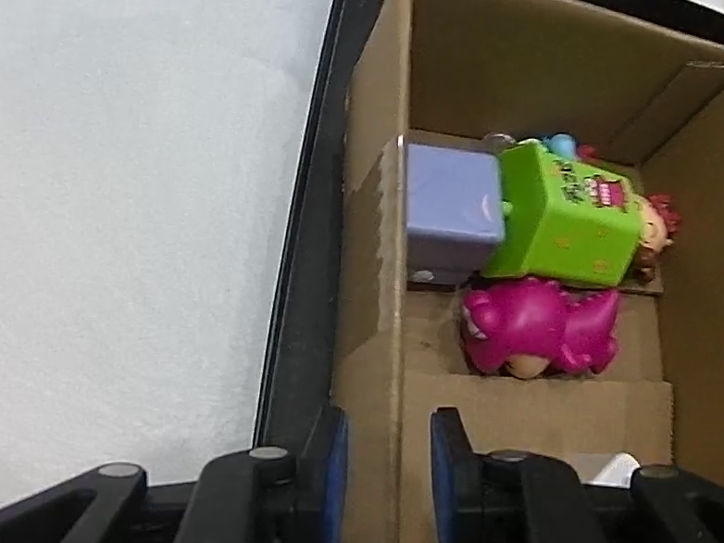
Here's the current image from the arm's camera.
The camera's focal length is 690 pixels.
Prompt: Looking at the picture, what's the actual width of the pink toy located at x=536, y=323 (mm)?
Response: 37 mm

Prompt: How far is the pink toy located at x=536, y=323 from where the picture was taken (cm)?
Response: 24.7 cm

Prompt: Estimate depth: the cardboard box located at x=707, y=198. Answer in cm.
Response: 26.8 cm

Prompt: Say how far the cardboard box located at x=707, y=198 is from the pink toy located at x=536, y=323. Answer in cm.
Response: 9.6 cm

